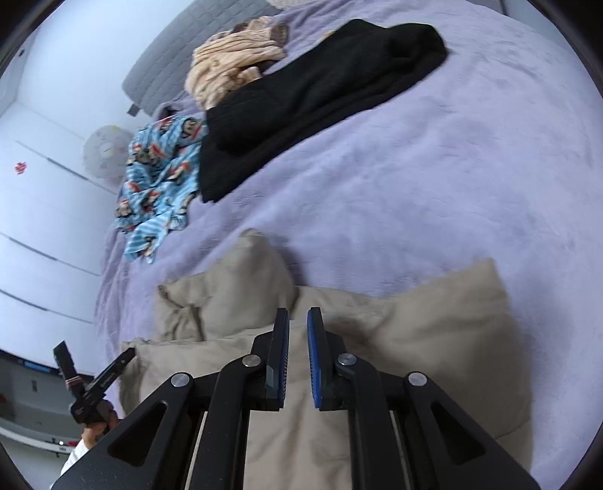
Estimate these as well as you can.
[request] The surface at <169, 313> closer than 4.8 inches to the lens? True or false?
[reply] False
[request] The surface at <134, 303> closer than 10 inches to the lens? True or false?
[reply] False
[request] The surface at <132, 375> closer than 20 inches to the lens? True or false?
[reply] True
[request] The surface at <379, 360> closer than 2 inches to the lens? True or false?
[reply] False
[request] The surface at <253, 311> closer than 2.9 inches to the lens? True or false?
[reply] False
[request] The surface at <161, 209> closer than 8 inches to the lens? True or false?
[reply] False
